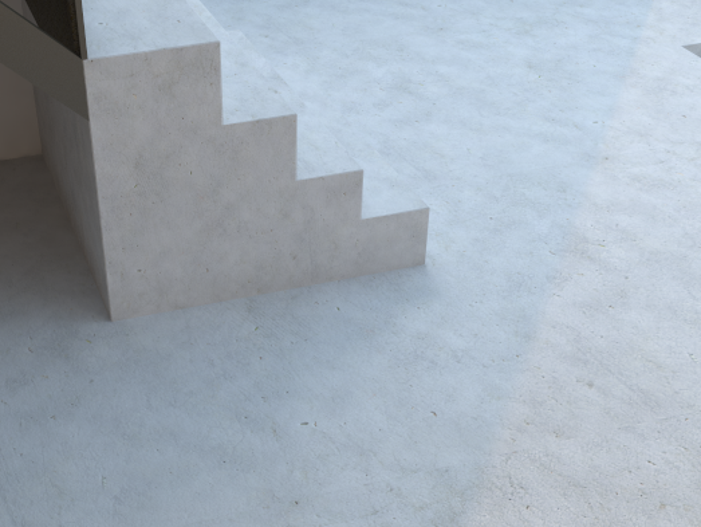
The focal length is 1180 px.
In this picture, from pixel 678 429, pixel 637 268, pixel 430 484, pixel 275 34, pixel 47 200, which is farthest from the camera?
pixel 275 34

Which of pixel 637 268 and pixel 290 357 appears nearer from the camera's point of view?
pixel 290 357

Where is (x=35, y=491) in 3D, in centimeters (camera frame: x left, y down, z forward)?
(72, 51, 261)

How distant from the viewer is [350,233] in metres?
3.40

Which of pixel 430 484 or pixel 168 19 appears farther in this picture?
pixel 168 19

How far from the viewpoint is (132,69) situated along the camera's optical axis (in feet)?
9.63

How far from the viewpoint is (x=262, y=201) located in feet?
10.6

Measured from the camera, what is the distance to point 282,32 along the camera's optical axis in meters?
5.20

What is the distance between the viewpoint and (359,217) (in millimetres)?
3385

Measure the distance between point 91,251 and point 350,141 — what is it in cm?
93

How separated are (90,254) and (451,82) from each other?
6.10 ft

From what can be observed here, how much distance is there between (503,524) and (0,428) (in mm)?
1224

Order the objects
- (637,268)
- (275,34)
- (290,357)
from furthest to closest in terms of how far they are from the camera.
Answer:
(275,34)
(637,268)
(290,357)

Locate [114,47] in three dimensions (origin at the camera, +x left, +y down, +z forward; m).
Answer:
(0.57, -0.52, 2.95)

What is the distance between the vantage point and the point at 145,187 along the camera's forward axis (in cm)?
309

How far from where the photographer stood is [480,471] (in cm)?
273

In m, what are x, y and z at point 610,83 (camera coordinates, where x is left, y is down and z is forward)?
(-0.96, -0.65, 4.74)

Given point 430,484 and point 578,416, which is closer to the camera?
point 430,484

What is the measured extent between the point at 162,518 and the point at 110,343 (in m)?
0.73

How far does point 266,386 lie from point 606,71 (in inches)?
95.1

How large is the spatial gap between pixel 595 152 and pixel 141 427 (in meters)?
2.06

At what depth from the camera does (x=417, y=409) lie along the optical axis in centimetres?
293

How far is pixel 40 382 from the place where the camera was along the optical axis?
9.78 ft
